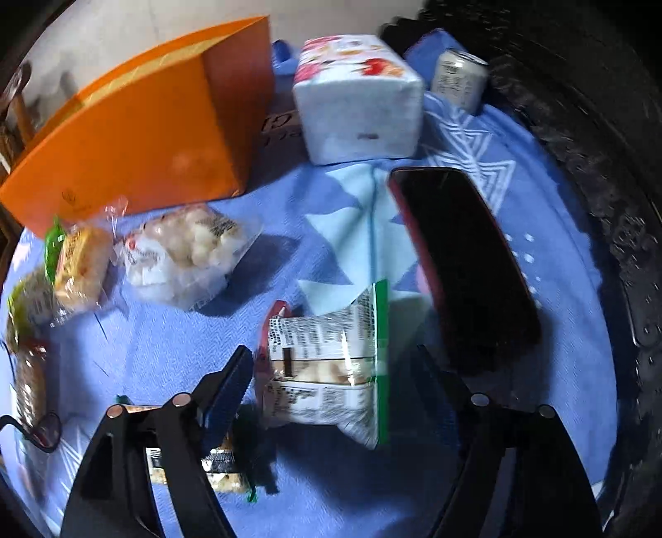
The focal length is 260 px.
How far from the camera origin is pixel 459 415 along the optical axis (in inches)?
2.58

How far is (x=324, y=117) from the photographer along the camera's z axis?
152mm

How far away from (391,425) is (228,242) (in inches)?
5.05

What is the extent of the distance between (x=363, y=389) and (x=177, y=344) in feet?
0.376

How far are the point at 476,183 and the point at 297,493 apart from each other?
0.875 ft

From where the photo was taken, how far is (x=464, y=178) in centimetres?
18.8

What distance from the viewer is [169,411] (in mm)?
61

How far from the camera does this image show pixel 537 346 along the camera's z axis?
0.427 ft

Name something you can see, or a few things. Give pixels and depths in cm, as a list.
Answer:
- can [457, 81]: 20.6 cm
- green-edged snack packet [331, 364]: 10.2 cm
- tissue pack [356, 95]: 13.7 cm
- dark phone [463, 265]: 15.3 cm

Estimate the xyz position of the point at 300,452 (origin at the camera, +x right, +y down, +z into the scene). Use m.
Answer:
(-0.017, 0.090, 0.111)

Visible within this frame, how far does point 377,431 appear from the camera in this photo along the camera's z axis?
3.63 inches

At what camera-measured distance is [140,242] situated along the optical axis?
0.338 ft

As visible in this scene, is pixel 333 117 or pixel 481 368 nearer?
pixel 481 368

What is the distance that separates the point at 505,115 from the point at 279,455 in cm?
41.4

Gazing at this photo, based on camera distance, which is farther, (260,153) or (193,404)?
(260,153)

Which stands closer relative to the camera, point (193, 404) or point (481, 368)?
point (193, 404)

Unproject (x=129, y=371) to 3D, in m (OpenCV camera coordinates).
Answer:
(-0.136, 0.060, 0.123)

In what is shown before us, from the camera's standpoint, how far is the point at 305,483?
0.339 ft
